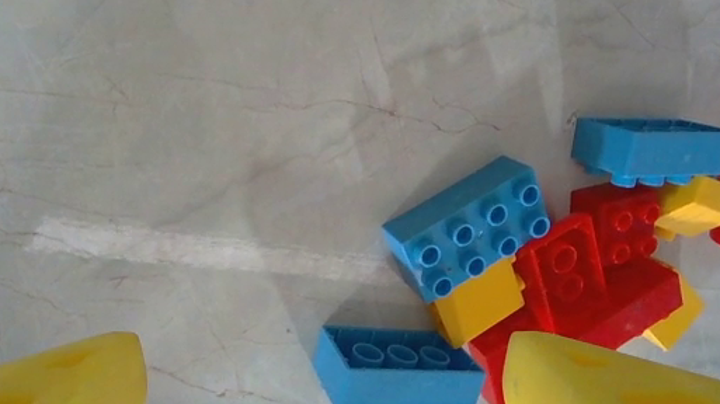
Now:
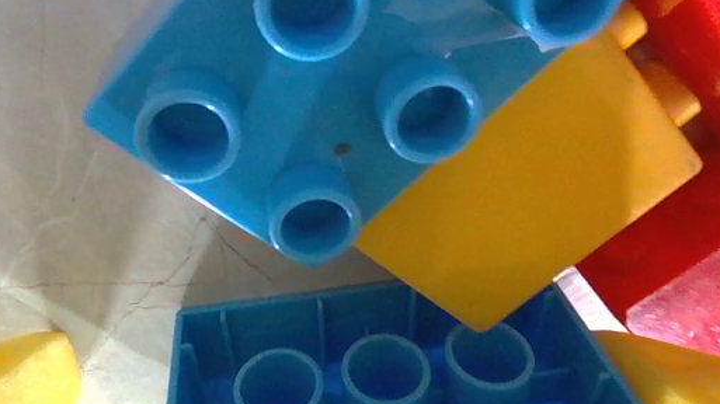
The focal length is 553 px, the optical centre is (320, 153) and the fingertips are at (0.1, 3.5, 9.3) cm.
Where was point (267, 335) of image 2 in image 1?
[358, 338]
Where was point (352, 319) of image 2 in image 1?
[385, 339]
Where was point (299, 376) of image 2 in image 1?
[374, 352]
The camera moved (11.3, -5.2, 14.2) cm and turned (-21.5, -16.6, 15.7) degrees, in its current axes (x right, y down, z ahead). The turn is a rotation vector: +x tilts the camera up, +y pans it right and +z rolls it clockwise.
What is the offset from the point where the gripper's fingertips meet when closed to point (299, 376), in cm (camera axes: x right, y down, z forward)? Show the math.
Same point in image 1: (374, 352)
Lens distortion: small
Corrected for the turn = (374, 352) rotated by (21.5, 16.6, -15.7) degrees = (563, 100)
Shift in y = 100 − 376 = -276 px
Pixels from centre = 100 − 153 = -53 px
Depth = (focal length × move down − pixels from centre × move ahead) ÷ shift = (553 × (-5.2) − (-53) × 14.2) ÷ (-276) = (-2875.6 − (-752.6)) ÷ (-276) = -2123 ÷ (-276) = 7.7 cm
Right of the camera = (x − centre x) × depth ÷ focal length = (299 − 320) × 7.7 ÷ 553 = -0.3 cm
Down from the camera = (y − centre y) × depth ÷ focal length = (376 − 153) × 7.7 ÷ 553 = 3.1 cm
From the fingertips = (right, down, depth) − fingertips = (-0.3, 3.1, 7.7) − (0.1, 3.5, 9.3) = (-0.4, -0.4, -1.6) cm
Would closing now pinch that exact spot? maybe
